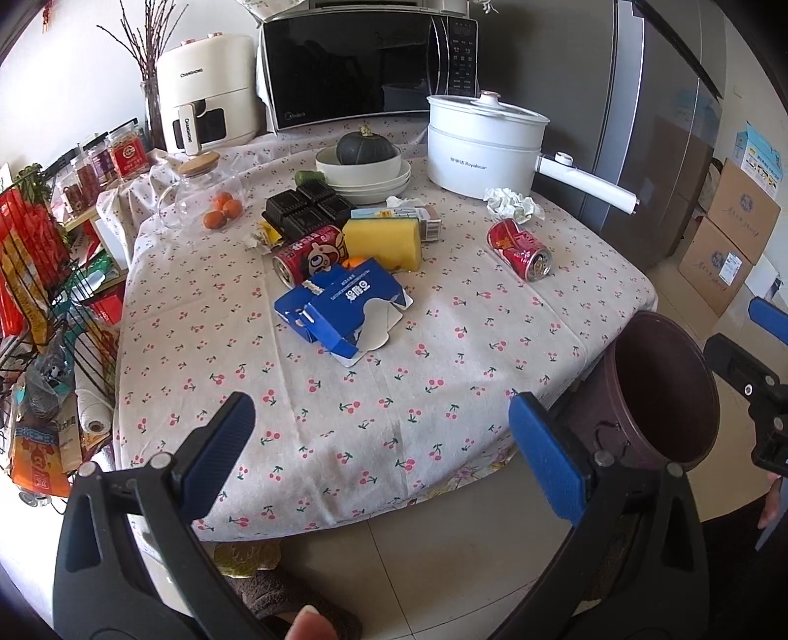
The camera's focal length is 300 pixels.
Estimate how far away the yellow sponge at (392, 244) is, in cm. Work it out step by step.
Physical span ~ 8.8 cm
Edge pixels: (346, 245), (420, 244)
Span in the image = sqrt((420 - 346)**2 + (245 - 244)**2) = 74 px
Distance = focal length * physical span / span in the image = 300 * 8.8 / 74 = 35.7 cm
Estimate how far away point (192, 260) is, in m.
0.41
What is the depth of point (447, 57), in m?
0.46
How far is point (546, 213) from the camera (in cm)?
48.9
